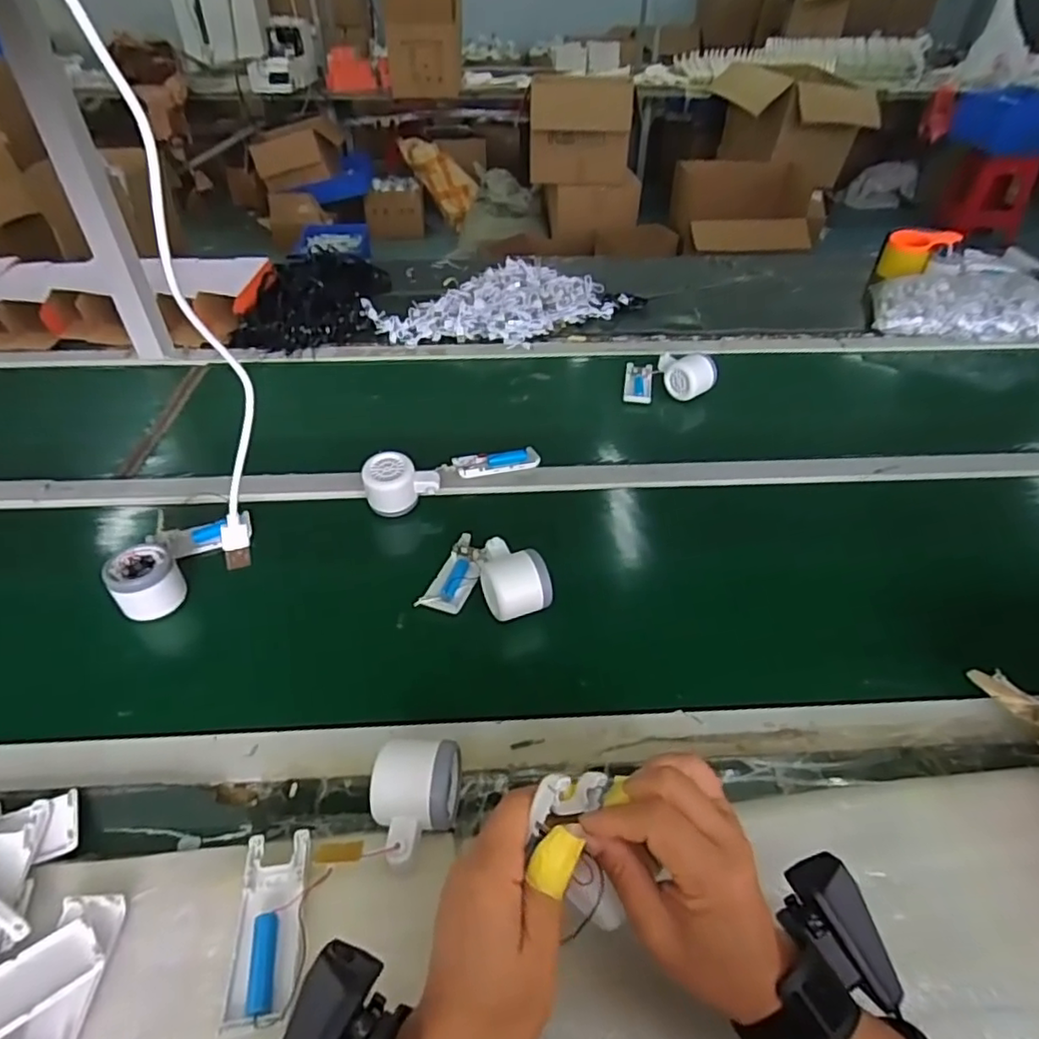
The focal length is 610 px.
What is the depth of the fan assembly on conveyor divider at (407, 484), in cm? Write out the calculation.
Edge pixels: (368, 504), (534, 449)
True span ~ 21.0 cm
Apparent span = sqrt((534 - 368)**2 + (504 - 449)**2) = 175 px
Depth = focal length * true span / apparent span = 610 * 21.0 / 175 = 73.2 cm
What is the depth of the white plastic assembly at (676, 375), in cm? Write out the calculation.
Edge pixels: (624, 380), (717, 375)
True span ~ 14.0 cm
Apparent span = sqrt((717 - 624)**2 + (380 - 375)**2) = 93 px
Depth = focal length * true span / apparent span = 610 * 14.0 / 93 = 91.8 cm
